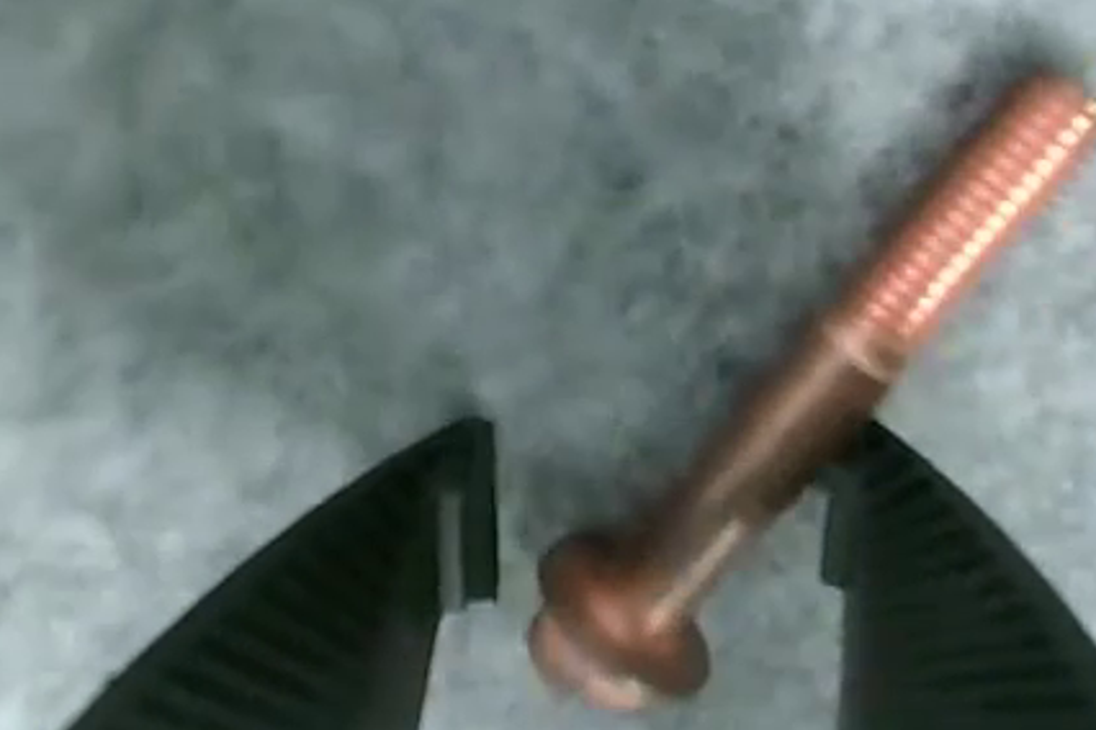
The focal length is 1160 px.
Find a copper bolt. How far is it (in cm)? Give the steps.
Pixel: (840, 373)
Endpoints: (573, 690), (1016, 88)
Size in the image = sqrt((1016 - 573)^2 + (690 - 88)^2) = 747 px
Actual size: about 7.5 cm
Distance = focal length * actual size / size in the image = 1160 * 7.5 / 747 = 11.6 cm
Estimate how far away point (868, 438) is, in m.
0.116
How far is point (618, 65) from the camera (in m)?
0.103
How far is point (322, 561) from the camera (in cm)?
10.1
